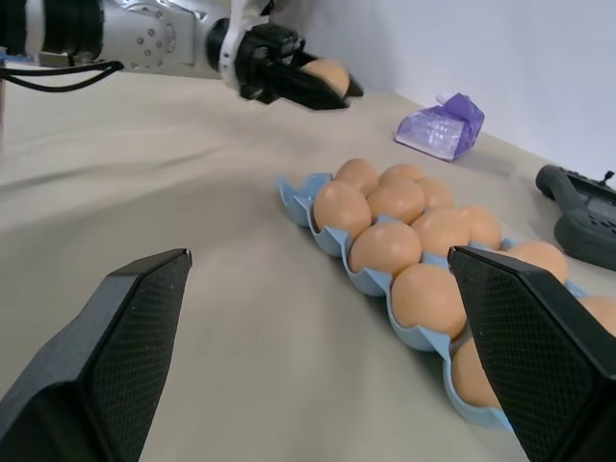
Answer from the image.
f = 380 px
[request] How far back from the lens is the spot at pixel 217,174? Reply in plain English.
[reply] The camera is 37.2 centimeters from the spot at pixel 217,174.
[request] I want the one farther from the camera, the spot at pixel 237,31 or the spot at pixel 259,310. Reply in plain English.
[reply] The spot at pixel 237,31, by depth.
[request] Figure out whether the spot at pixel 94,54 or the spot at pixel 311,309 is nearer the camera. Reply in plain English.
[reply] It's the spot at pixel 311,309.
